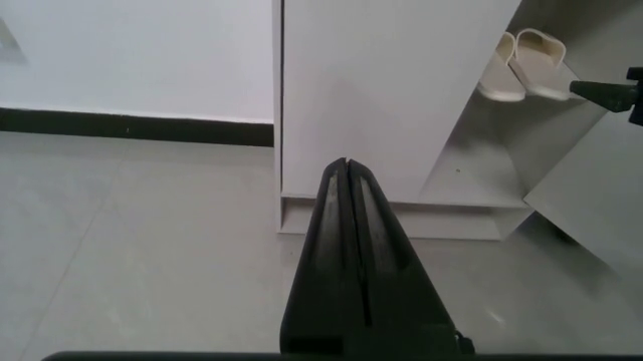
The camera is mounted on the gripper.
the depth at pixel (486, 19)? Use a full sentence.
The estimated depth of pixel (486, 19) from the camera is 394 mm.
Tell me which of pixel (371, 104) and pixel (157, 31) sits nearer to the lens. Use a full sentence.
Of pixel (157, 31) and pixel (371, 104), the one nearer the lens is pixel (371, 104).
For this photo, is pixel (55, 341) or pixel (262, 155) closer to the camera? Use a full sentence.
Depth-wise, of pixel (55, 341) and pixel (262, 155), the nearer is pixel (55, 341).
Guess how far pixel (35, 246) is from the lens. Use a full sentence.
The z-distance from the camera to pixel (35, 246) is 687 mm.
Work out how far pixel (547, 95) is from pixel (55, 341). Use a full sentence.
distance from pixel (547, 95) to pixel (55, 341) is roughly 957 mm
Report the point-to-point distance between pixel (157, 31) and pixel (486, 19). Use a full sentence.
The distance of pixel (157, 31) from pixel (486, 19) is about 633 mm.
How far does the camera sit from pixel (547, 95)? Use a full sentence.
The camera sees pixel (547, 95) at a depth of 527 mm.
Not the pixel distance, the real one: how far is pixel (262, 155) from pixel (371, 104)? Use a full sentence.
In the real scene, pixel (262, 155) and pixel (371, 104) are separated by 470 mm, point to point.
